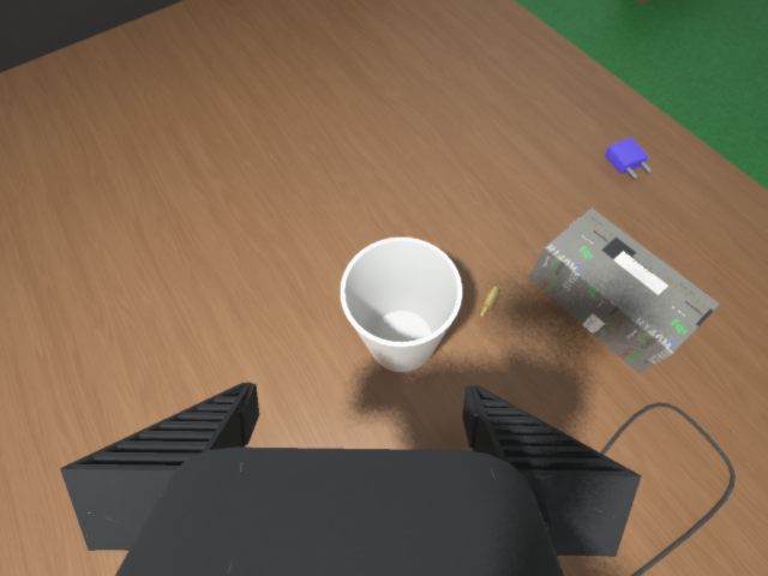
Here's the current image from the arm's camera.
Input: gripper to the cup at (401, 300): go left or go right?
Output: right
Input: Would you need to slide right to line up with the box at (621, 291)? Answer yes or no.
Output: yes
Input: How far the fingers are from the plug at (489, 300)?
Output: roughly 30.1 centimetres
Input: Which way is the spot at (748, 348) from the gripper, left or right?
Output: right
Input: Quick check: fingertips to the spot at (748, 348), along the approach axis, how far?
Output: roughly 23.2 centimetres
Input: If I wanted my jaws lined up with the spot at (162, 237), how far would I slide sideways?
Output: left 23.9 centimetres
